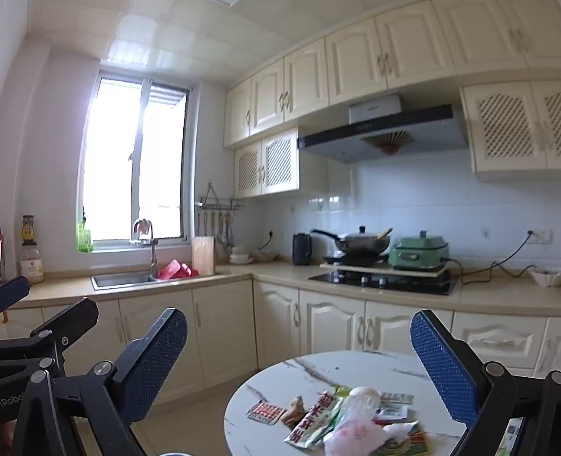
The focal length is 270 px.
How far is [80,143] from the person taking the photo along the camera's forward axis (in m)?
1.498

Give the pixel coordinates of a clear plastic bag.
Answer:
[352, 430]

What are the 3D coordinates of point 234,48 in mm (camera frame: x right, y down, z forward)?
(-380, -1400, 1734)

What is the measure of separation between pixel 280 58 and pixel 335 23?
54.2 cm

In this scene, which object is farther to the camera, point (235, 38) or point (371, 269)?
point (235, 38)

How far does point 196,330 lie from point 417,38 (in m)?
2.073

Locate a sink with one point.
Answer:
(122, 279)

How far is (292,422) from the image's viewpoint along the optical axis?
435mm

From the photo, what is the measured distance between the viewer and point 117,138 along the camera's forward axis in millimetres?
1803

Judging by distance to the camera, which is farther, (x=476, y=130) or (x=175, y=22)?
(x=175, y=22)

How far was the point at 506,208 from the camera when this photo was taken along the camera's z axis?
1.107 meters

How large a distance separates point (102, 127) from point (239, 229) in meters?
1.525

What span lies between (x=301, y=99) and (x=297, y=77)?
0.212m

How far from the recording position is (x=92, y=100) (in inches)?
62.87

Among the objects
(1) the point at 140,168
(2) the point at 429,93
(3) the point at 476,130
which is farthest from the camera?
(1) the point at 140,168

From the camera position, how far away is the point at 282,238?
2.359 meters

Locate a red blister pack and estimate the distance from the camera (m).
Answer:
(266,413), 0.479 m

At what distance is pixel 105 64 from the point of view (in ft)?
5.336

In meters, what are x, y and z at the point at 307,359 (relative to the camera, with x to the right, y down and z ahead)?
(0.076, 0.394, 0.737)

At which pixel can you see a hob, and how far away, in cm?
(387,282), 123.4 cm

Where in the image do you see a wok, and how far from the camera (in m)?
(361, 243), 1.387 m

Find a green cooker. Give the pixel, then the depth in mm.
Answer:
[419, 252], 1087 mm

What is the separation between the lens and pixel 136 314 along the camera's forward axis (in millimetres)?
1217
